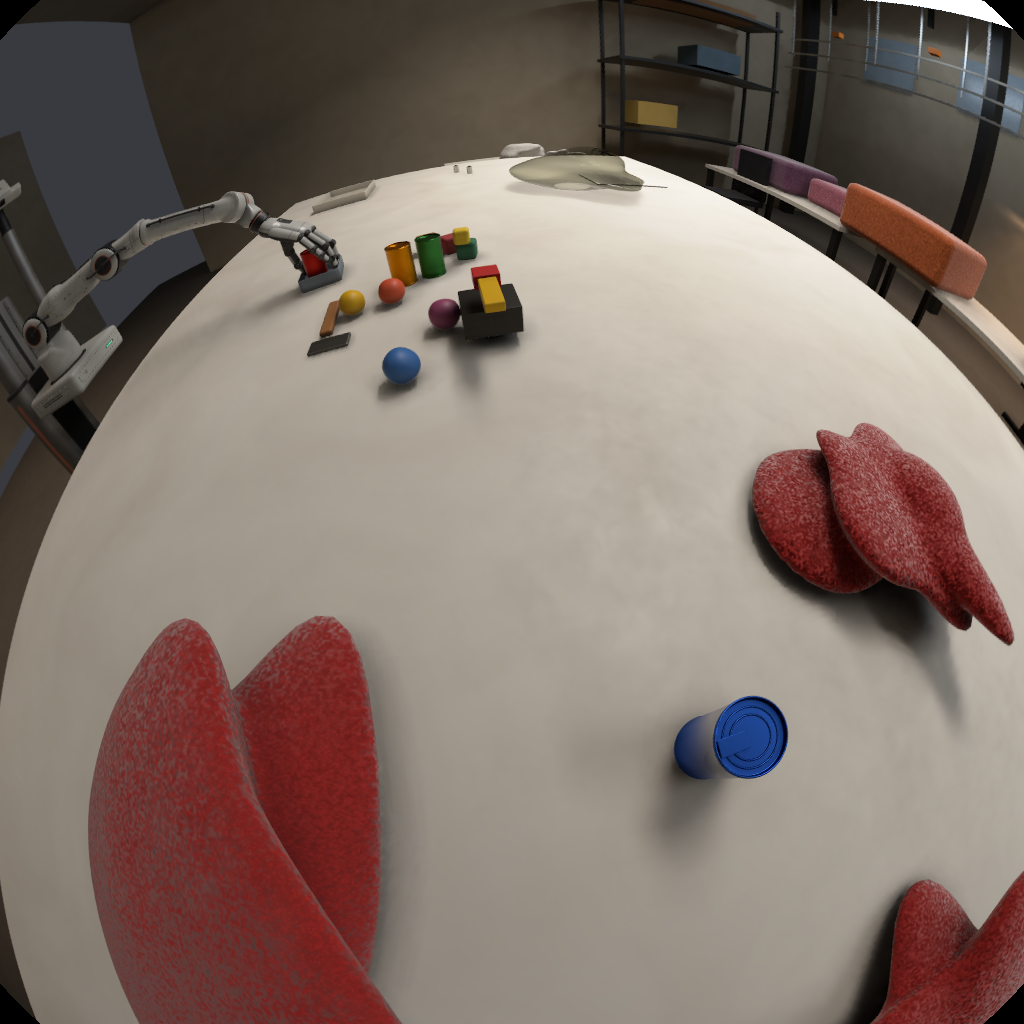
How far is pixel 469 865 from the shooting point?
0.27 metres

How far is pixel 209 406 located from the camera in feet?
2.22

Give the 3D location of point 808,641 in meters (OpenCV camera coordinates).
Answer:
(0.315, 0.138, 0.354)

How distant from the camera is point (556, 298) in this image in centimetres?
76.9

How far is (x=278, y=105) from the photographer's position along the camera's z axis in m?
2.65

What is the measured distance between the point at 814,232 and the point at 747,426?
6.08 metres

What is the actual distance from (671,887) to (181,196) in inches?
269.08

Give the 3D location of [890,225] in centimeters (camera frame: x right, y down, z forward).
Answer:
(246.0, -186.2, 145.2)

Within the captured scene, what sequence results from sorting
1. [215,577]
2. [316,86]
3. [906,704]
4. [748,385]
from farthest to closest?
[316,86] → [748,385] → [215,577] → [906,704]

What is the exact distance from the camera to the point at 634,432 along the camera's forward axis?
0.54m

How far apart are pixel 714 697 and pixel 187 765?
0.44 meters

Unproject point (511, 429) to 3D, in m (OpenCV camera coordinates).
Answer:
(-0.001, -0.110, 0.553)

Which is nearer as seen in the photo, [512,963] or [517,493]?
[512,963]

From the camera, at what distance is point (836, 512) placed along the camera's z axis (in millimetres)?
371

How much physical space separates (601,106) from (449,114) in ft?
5.86

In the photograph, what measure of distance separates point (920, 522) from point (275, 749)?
705 mm

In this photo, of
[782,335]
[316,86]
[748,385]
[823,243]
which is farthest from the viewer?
[823,243]

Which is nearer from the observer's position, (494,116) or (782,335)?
(782,335)

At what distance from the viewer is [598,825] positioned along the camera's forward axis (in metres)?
0.28

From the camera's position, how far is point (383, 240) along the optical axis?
113.2 cm

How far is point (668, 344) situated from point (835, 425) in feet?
1.05

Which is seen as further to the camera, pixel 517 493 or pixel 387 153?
pixel 387 153

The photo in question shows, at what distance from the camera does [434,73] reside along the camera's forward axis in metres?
2.81
